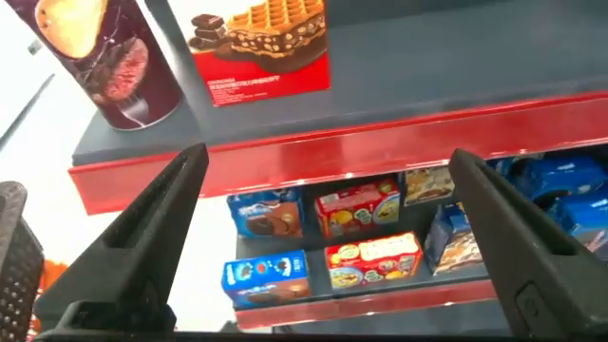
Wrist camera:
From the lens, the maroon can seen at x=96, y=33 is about 17.7 cm away.
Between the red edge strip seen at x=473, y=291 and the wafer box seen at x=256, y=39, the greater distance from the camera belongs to the red edge strip.
